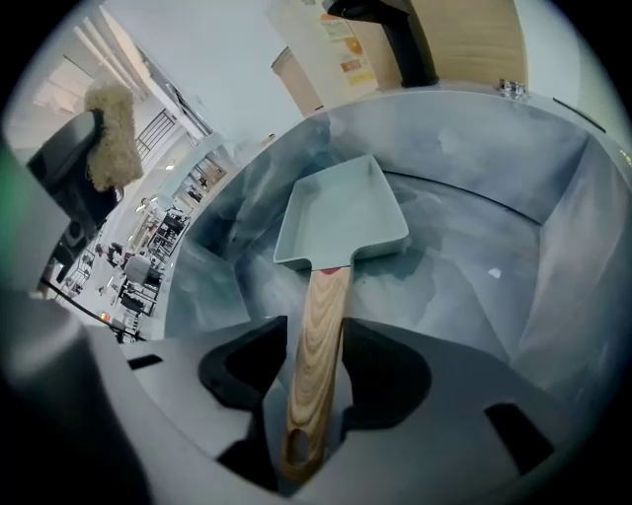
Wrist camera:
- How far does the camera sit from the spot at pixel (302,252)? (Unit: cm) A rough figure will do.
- 22 cm
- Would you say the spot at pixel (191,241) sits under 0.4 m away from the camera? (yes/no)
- yes
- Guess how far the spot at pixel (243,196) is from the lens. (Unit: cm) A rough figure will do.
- 25 cm
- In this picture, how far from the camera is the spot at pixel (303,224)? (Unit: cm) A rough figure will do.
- 26 cm
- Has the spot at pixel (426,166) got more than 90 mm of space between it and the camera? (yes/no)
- yes
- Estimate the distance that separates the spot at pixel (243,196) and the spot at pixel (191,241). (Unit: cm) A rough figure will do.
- 13 cm
